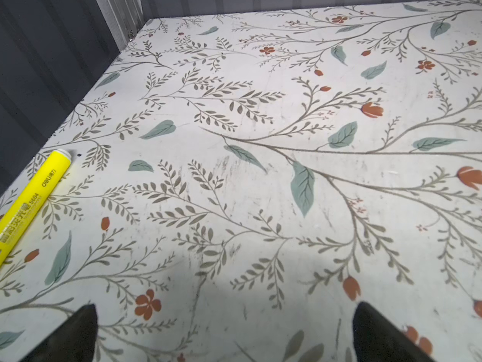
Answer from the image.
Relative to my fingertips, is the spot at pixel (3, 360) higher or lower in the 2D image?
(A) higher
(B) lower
(B) lower

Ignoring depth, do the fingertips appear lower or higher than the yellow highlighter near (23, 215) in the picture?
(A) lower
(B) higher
(A) lower

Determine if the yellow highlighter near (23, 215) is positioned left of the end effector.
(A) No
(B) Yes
(B) Yes

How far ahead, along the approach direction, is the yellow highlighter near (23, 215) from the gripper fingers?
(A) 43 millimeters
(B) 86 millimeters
(B) 86 millimeters

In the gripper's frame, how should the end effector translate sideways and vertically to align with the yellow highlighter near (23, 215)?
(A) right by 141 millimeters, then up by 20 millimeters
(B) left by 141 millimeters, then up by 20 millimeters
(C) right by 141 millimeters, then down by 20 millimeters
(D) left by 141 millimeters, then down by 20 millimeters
(D) left by 141 millimeters, then down by 20 millimeters

